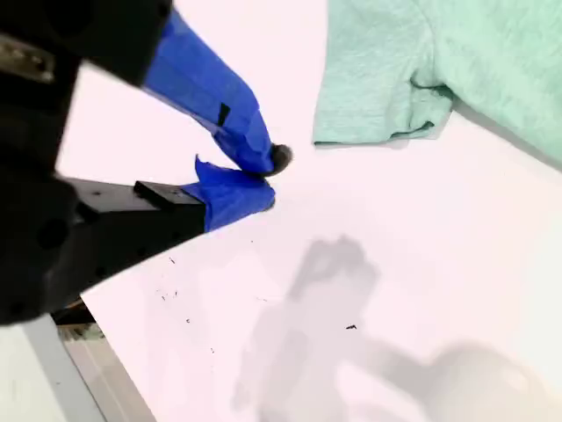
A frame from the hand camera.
**Find the depth of point (140, 304). (Unit: cm)**
Around 23.8 cm.

**Find the depth of point (238, 269). (Unit: cm)**
Around 19.6 cm.

**Find the depth of point (491, 403). (Unit: cm)**
Around 13.0 cm.

